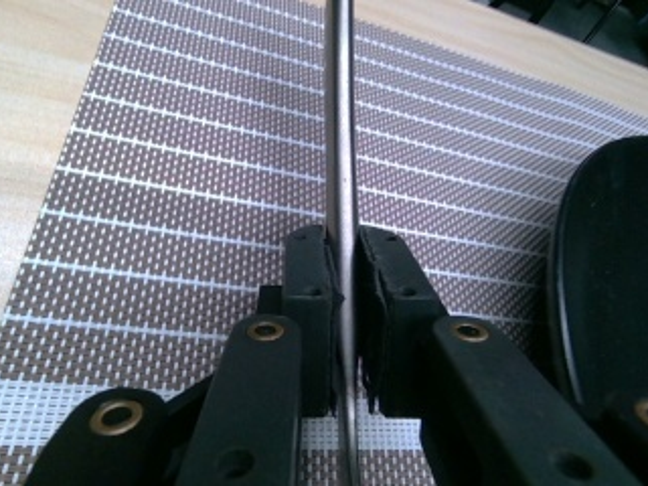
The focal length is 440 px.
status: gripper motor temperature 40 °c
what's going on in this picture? a black gripper is holding a thin, shiny metal object upright over a brown and white woven placemat on a light wood table, with something dark and rounded off to the right.
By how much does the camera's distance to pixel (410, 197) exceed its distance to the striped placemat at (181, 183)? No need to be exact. 29 millimeters
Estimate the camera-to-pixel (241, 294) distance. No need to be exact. 107 millimeters
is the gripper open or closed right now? closed on a thin metal object
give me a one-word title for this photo grip
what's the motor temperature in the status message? the gripper motor temperature is 40 °c.
